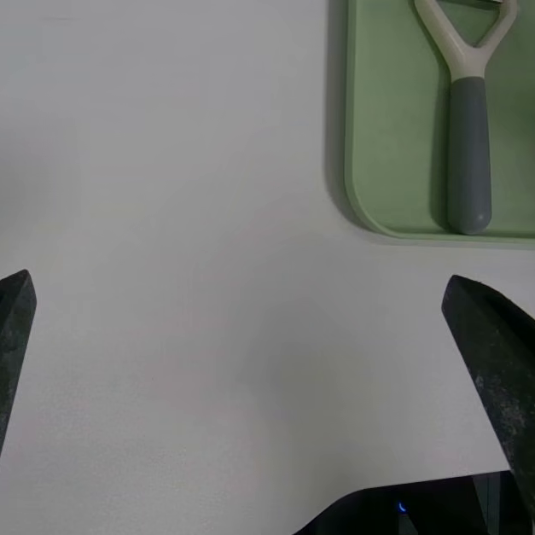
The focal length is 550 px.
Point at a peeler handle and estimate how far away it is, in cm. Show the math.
Location: (467, 160)
Opposite edges: (468, 77), (468, 234)
Span in the image = 234 − 77 = 157 px
Physical span ≈ 8.6 cm
Distance = focal length × physical span / span in the image = 550 × 8.6 / 157 = 30.1 cm
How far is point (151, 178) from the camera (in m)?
0.265
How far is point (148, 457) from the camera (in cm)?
27.2
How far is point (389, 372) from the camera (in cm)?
31.2
